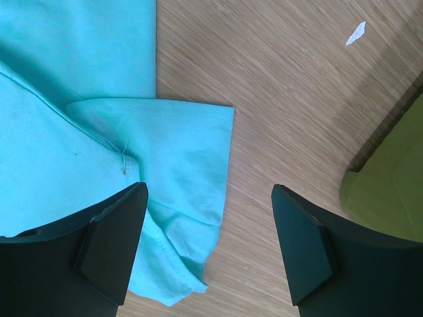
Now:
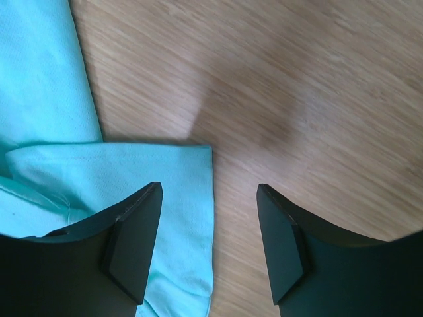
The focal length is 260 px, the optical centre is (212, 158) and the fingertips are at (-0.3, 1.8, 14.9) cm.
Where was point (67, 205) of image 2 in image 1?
[123, 149]
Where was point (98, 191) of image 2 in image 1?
[147, 139]
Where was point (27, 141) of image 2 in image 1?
[91, 95]
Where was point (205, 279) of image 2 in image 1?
[218, 211]
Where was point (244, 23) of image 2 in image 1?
[259, 23]
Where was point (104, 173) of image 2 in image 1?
[154, 124]
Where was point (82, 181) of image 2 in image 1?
[137, 130]
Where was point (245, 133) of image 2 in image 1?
[253, 91]
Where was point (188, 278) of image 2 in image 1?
[205, 211]
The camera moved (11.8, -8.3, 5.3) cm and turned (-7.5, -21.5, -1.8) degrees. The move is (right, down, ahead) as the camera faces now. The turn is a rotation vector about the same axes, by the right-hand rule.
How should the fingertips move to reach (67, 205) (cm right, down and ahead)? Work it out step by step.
In image 1: (123, 149)
Lens distortion: small
Corrected for the turn = (123, 149) rotated by (7.5, 21.5, 1.8) degrees = (224, 114)
Disparity in x = 224 - 67 = 157 px
Pixels from centre = 224 - 212 = 12 px
Depth = (focal length · move right - pixels from centre · move ahead) / disparity = (260 · 11.8 - 12 · 5.3) / 157 = (3068 - 63.6) / 157 = 3004.4 / 157 = 19.1 cm
Right of the camera ≈ -10.8 cm
Down from the camera ≈ 3.6 cm
Offset = (right, down, depth) - fingertips = (-10.8, 3.6, 19.1) - (-0.3, 1.8, 14.9) = (-10.5, 1.8, 4.2) cm
Between the fingers? no
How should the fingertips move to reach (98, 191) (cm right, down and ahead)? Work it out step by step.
In image 1: (147, 139)
Lens distortion: small
Corrected for the turn = (147, 139) rotated by (7.5, 21.5, 1.8) degrees = (247, 104)
Disparity in x = 247 - 98 = 149 px
Pixels from centre = 247 - 212 = 35 px
Depth = (focal length · move right - pixels from centre · move ahead) / disparity = (260 · 11.8 - 35 · 5.3) / 149 = (3068 - 185.5) / 149 = 2882.5 / 149 = 19.3 cm
Right of the camera = (x - centre x) · depth / focal length = (98 - 212) · 19.3 / 260 = -8.5 cm
Down from the camera = (y - centre y) · depth / focal length = (191 - 158) · 19.3 / 260 = 2.4 cm
Offset = (right, down, depth) - fingertips = (-8.5, 2.4, 19.3) - (-0.3, 1.8, 14.9) = (-8.2, 0.6, 4.4) cm
Between the fingers? no
